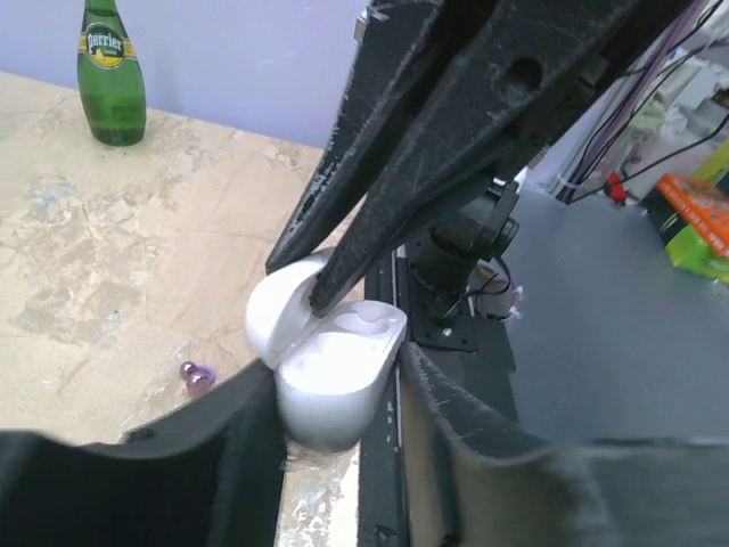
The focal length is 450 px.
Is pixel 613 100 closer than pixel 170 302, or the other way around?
pixel 170 302

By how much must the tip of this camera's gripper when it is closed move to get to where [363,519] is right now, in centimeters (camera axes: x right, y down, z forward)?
(0.2, 15.7, 18.3)

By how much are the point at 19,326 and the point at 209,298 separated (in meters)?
0.149

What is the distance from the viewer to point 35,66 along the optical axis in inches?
24.89

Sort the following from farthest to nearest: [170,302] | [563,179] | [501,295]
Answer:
[563,179] > [501,295] > [170,302]

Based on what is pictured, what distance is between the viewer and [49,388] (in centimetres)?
33.3

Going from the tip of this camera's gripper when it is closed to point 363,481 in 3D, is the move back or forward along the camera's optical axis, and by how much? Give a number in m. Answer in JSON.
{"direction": "forward", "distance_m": 0.203}

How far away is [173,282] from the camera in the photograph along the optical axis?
1.414 ft

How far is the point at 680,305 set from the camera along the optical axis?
0.629 m

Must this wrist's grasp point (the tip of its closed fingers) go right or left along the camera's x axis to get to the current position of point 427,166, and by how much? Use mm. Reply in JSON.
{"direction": "right", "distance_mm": 21}

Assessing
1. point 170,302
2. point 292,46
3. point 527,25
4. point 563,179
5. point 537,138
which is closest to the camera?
point 527,25

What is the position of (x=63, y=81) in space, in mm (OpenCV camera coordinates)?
(-453, -287, 644)

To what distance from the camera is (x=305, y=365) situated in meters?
0.111

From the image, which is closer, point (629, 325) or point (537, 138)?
point (537, 138)

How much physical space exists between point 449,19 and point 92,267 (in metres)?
0.428

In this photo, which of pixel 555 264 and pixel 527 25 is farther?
pixel 555 264

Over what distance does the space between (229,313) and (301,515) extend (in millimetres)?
192

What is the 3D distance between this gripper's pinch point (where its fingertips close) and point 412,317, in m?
0.326

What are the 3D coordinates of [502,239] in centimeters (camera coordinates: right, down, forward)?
(12.2, -3.5, 41.4)

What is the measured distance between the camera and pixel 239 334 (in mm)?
411

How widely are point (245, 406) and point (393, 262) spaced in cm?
45.9

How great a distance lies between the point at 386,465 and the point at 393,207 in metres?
0.308

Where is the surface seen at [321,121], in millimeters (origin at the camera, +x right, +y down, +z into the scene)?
(-77, -240, 684)

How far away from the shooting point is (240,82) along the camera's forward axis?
25.41 inches

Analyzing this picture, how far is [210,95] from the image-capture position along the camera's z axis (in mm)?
658

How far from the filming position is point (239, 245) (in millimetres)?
488

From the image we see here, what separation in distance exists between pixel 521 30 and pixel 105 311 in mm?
409
